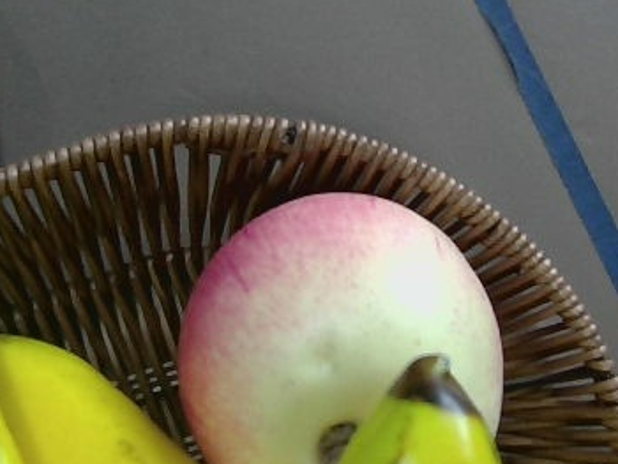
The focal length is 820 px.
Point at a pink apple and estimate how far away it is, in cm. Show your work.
Pixel: (338, 288)
Endpoints: (192, 431), (470, 268)
Span in pixels = √((470 − 192)² + (431 − 268)²) = 322 px
True span ≈ 7.4 cm
Distance = focal length × true span ÷ span in pixels = 820 × 7.4 ÷ 322 = 18.8 cm
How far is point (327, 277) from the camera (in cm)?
17.7
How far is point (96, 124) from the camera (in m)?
0.250
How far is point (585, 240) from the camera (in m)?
0.270
